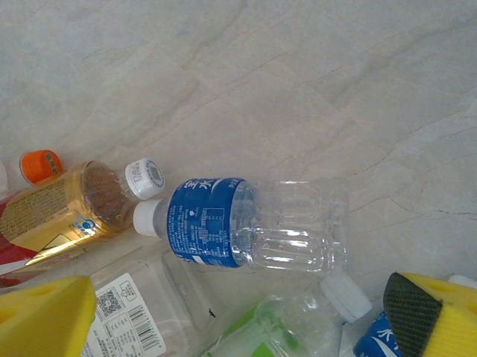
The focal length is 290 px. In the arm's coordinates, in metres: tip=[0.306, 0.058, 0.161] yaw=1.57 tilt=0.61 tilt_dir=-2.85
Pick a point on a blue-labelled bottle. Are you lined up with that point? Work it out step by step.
Blue-labelled bottle: pixel (232, 222)
Going straight down, the gripper lands at: (268, 253)
Offset right in the image: about -0.021 m
Offset up in the image: about 0.020 m
Image right, in the arm's axes = (cos(yaw), sin(yaw)) = (cos(1.57), sin(1.57)) = (0.001, 1.000)
Image up, in the arm's axes = (-sin(yaw), cos(yaw)) = (-1.000, 0.001)
Move = offset right * image right + offset up * image up = -0.021 * (0.001, 1.000) + 0.020 * (-1.000, 0.001) = (-0.020, -0.021) m
New position = tip + move = (0.306, 0.058) + (-0.020, -0.021) = (0.286, 0.037) m
Length of the move = sqrt((-0.020)^2 + (-0.021)^2) = 0.029 m
Lined up (within 0.02 m)? 0.029 >= 0.02, so no
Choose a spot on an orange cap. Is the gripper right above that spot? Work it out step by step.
Orange cap: pixel (40, 165)
Going straight down, the gripper lands at: (268, 253)
Offset right in the image: about -0.204 m
Offset up in the image: about 0.071 m
Image right, in the arm's axes = (cos(yaw), sin(yaw)) = (cos(1.57), sin(1.57)) = (0.001, 1.000)
Image up, in the arm's axes = (-sin(yaw), cos(yaw)) = (-1.000, 0.001)
Move = offset right * image right + offset up * image up = -0.204 * (0.001, 1.000) + 0.071 * (-1.000, 0.001) = (-0.071, -0.204) m
New position = tip + move = (0.306, 0.058) + (-0.071, -0.204) = (0.235, -0.146) m
Length of the move = sqrt((-0.071)^2 + (-0.204)^2) = 0.216 m
Lined up (within 0.02 m)? 0.216 >= 0.02, so no
